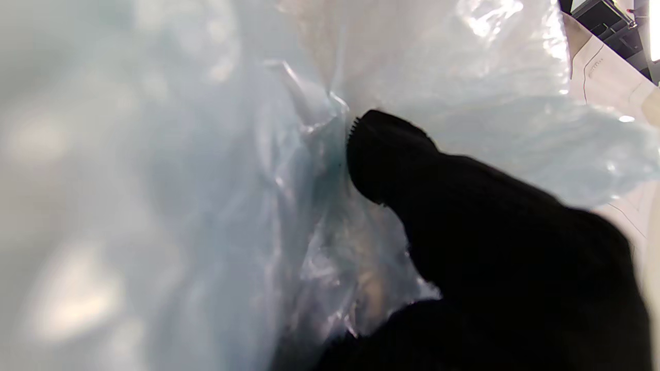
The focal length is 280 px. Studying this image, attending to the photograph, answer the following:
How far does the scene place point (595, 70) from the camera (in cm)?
76.9

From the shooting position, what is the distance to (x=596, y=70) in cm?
77.1

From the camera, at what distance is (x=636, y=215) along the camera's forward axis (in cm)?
60.7

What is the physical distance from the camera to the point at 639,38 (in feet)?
7.49

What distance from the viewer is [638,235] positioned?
23.25 inches

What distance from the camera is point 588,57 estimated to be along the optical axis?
30.73 inches

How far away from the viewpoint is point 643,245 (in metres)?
0.59

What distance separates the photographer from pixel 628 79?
79.0 centimetres

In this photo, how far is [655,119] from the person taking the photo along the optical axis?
0.77 meters
